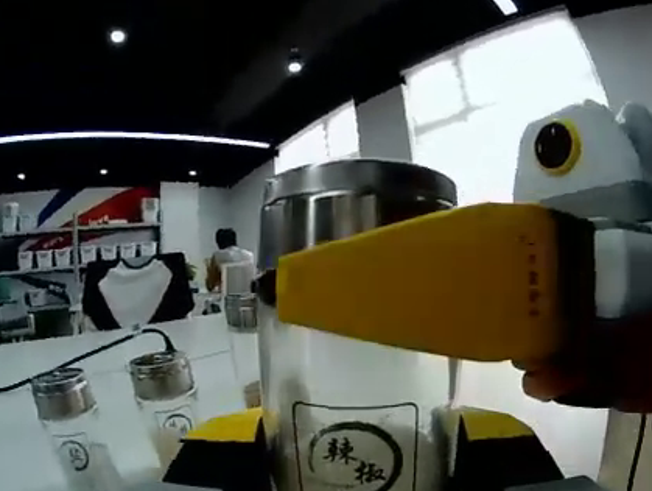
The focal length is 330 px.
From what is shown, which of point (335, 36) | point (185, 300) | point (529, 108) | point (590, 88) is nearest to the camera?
point (185, 300)

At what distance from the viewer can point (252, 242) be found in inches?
201.92

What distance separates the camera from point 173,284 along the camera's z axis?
1.135 m

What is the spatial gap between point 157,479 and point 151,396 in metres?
0.072

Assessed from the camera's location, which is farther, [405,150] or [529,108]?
[405,150]

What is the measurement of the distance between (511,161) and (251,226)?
3981 millimetres

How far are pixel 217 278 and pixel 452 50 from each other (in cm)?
290.2

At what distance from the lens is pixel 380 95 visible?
9.941 ft

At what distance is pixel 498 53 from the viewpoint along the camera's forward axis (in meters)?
2.088

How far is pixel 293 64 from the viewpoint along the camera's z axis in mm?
2509

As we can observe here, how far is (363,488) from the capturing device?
63 mm

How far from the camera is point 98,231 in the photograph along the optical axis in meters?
4.097

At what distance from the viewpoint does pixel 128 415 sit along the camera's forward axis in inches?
10.81

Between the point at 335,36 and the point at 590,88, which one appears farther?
the point at 335,36

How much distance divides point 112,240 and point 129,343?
4.491 metres

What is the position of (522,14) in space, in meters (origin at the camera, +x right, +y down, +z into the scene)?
(1.477, -1.902, 1.779)

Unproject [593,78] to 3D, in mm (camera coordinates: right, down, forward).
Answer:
(1827, -1245, 1502)

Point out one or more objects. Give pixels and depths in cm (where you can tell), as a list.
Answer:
- seasoning bottle [357,362]: 6.8 cm
- black cable [63,365]
